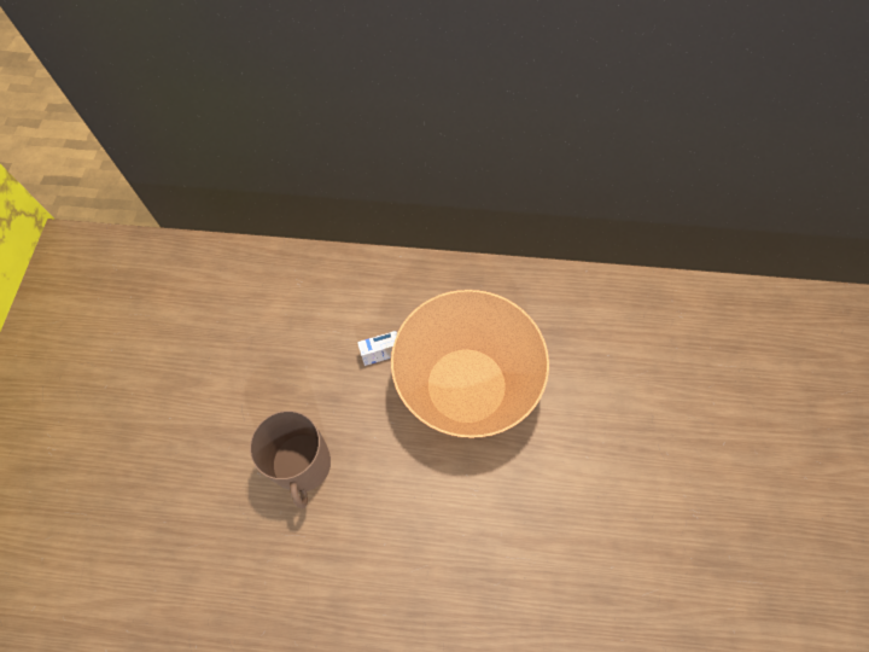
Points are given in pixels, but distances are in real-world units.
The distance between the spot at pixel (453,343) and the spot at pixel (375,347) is 0.133m.
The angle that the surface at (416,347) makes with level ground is 65 deg.
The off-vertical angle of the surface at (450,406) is 90 deg.
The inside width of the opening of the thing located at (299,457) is 0.095m.
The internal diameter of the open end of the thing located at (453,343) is 0.231m.
